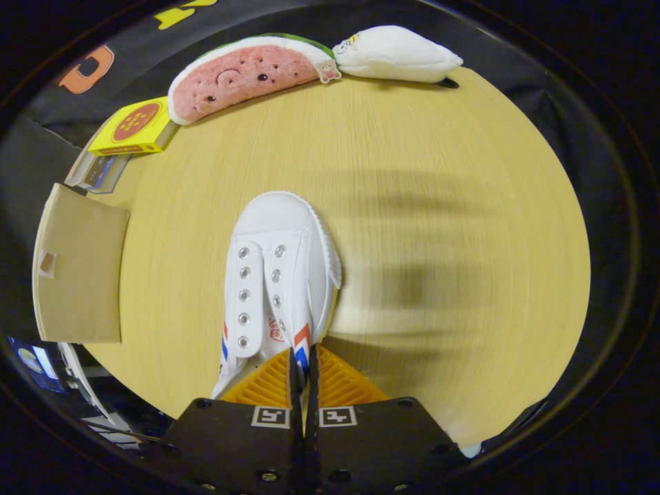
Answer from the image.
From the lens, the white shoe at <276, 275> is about 0.15 m away.
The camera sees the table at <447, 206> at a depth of 0.18 m.
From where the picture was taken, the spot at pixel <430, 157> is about 0.20 m away.
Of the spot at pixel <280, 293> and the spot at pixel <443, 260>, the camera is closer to the spot at pixel <280, 293>.
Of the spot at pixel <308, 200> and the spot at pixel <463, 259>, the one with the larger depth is the spot at pixel <308, 200>.
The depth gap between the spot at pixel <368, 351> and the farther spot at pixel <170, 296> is 0.04 m.
